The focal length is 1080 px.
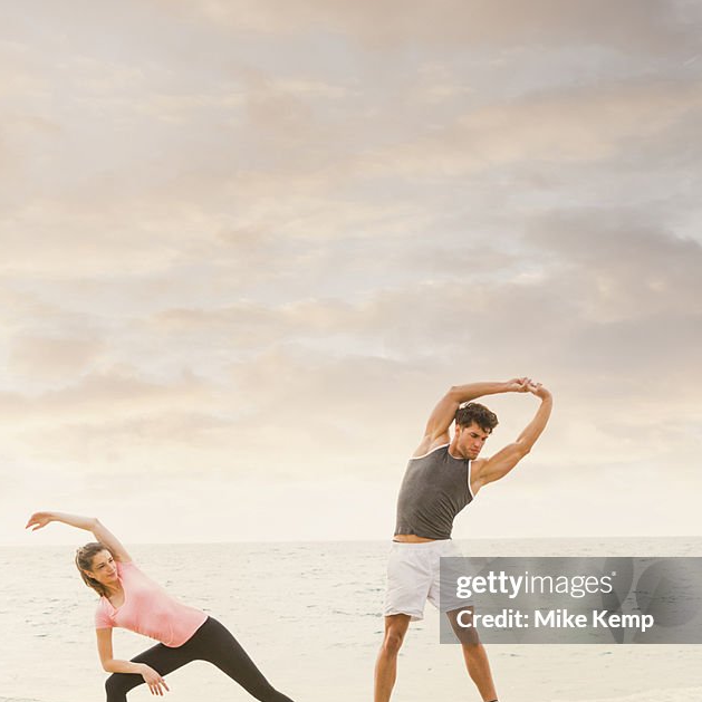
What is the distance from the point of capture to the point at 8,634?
2837 centimetres

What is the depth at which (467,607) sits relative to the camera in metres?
6.55

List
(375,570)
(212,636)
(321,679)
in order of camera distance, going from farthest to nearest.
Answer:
(375,570) > (321,679) > (212,636)

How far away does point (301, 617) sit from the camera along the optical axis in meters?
31.7

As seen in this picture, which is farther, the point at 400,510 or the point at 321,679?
the point at 321,679

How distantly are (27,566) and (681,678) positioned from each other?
2712 centimetres

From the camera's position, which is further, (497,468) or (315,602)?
(315,602)

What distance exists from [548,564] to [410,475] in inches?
61.0

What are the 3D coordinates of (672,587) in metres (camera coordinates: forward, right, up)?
(32.52, 9.74, -7.20)

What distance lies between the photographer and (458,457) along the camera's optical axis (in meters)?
6.58

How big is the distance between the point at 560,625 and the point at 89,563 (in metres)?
3.18

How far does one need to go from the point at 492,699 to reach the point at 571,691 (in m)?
16.7

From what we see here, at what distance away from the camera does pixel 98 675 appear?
23.4m

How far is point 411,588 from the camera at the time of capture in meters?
6.49

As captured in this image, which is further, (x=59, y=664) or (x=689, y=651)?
(x=689, y=651)

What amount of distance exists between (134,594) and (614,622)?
370cm

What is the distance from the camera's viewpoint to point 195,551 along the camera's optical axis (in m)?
51.3

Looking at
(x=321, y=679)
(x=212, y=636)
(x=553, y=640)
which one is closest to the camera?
(x=212, y=636)

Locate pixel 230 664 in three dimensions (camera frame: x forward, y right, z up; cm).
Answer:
(647, -74, -192)

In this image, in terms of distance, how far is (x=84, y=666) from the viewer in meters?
24.0

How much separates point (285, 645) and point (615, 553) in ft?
110

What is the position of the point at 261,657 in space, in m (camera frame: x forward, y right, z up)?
(26.31, -2.21, -7.63)

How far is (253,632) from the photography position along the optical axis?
29.4 m
